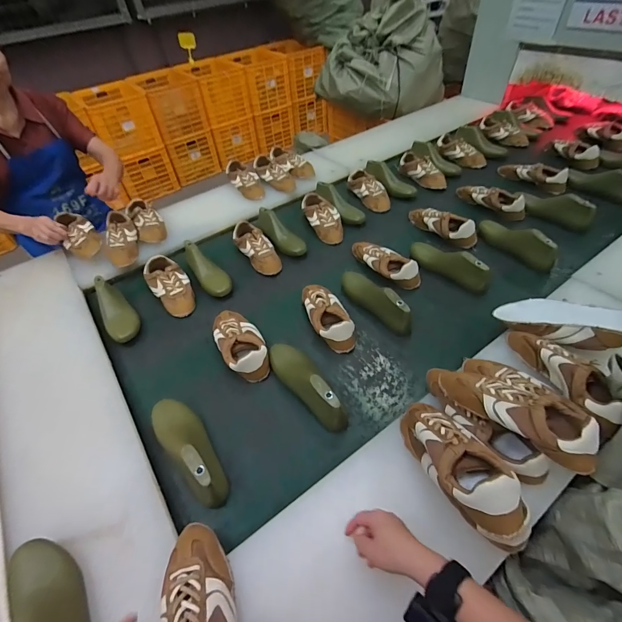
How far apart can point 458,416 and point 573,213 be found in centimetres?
83.6

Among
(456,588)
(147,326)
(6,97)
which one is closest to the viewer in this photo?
(456,588)

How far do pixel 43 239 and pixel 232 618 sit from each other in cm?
110.8

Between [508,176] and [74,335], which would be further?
[508,176]

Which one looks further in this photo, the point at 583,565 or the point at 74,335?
the point at 74,335

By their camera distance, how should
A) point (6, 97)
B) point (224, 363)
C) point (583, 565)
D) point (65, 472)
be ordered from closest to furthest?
1. point (583, 565)
2. point (65, 472)
3. point (224, 363)
4. point (6, 97)

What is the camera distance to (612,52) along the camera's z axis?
1.333m

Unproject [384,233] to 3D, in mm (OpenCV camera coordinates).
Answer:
(241, -252, 1135)

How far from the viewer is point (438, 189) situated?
1.299 meters

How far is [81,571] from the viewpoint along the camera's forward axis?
52.0cm

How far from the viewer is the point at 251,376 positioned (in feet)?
2.535

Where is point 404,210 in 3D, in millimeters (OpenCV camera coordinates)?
(330, -355, 1237)

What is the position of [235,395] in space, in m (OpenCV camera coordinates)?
(-0.164, 0.184, 0.761)

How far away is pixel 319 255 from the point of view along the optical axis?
1087mm

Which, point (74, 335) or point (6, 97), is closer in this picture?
point (74, 335)

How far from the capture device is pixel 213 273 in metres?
0.988

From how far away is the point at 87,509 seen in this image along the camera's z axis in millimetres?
576

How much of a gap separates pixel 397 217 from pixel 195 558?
1.081 metres

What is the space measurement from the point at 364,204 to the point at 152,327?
828mm

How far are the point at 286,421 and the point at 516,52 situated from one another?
1.922 metres

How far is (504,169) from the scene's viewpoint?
133.3 cm

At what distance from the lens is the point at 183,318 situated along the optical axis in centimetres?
93.2

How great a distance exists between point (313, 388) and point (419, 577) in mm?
333
